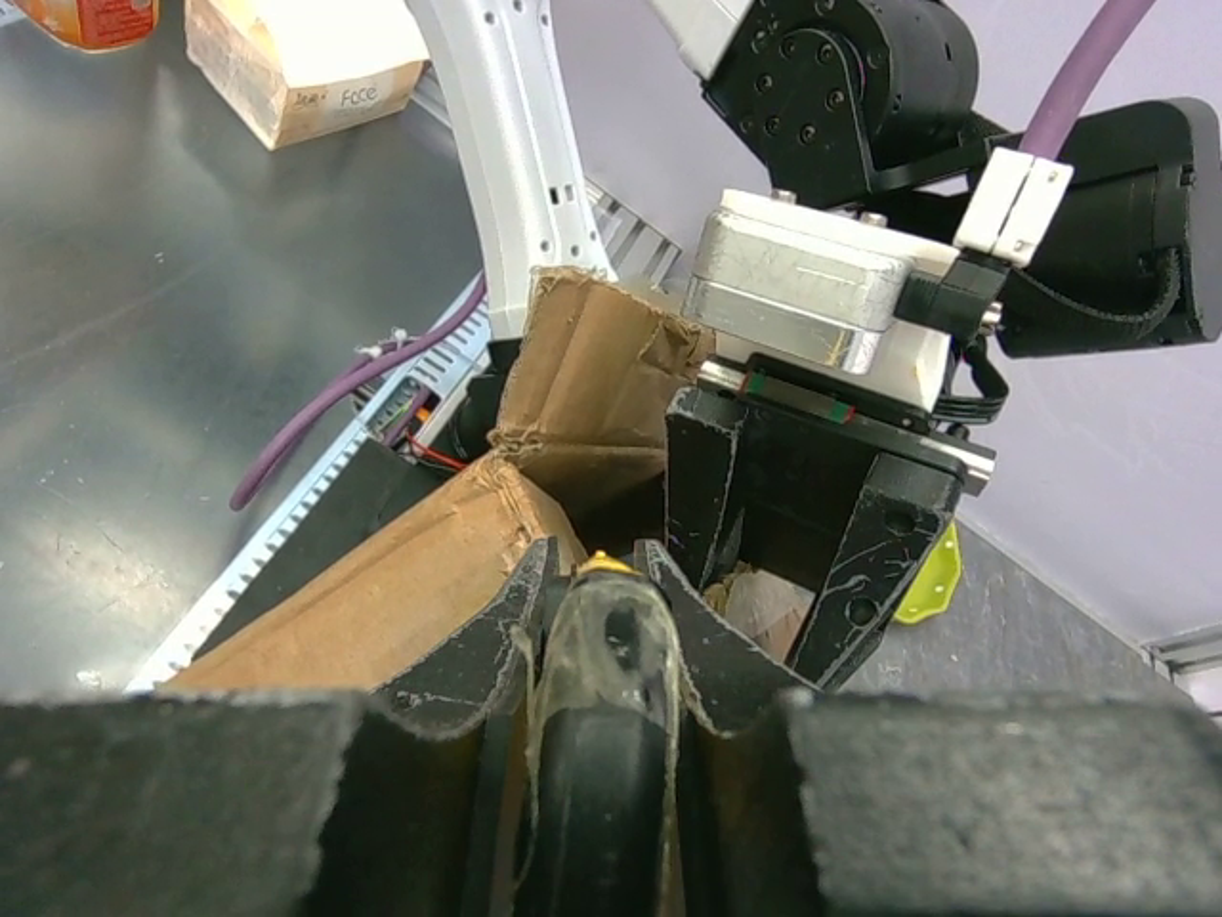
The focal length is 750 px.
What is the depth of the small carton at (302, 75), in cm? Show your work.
Physical size ≈ 15.5 cm
Endpoints: (203, 75), (419, 75)
Size in pixels = 419 - 203 = 216 px
Distance = focal length × physical size / size in pixels = 750 × 15.5 / 216 = 53.8 cm
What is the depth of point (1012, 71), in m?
0.519
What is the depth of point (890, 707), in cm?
3.5
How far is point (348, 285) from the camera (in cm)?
52.6
